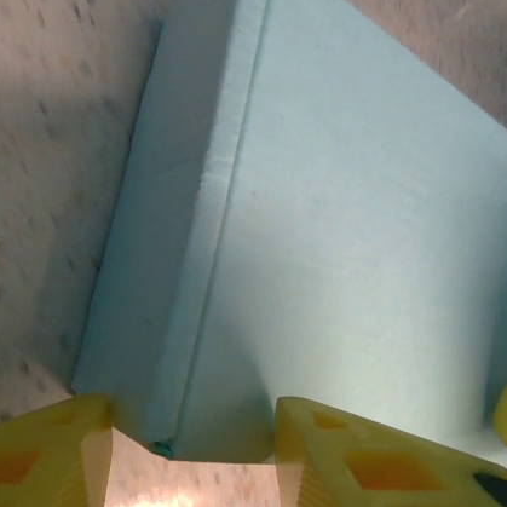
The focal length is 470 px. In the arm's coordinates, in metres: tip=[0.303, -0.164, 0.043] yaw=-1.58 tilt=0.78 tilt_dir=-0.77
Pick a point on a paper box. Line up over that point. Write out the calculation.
Paper box: at (336, 236)
Spot straight below the gripper: (193, 420)
Gap right in the picture ≈ 0.034 m
Gap up in the picture ≈ 0.037 m
Picture right, in the arm's axes = (cos(yaw), sin(yaw)) = (cos(-1.58), sin(-1.58)) = (-0.009, -1.000)
Picture up, in the arm's axes = (-sin(yaw), cos(yaw)) = (1.000, -0.009)
Move = gap right * picture right + gap up * picture up = 0.034 * (-0.009, -1.000) + 0.037 * (1.000, -0.009) = (0.037, -0.034) m
Target = tip + move = (0.303, -0.164) + (0.037, -0.034) = (0.340, -0.198) m
Length of the move = sqrt(0.037^2 + (-0.034)^2) = 0.050 m
Lined up before the move (within 0.02 m)? 0.050 >= 0.02, so no
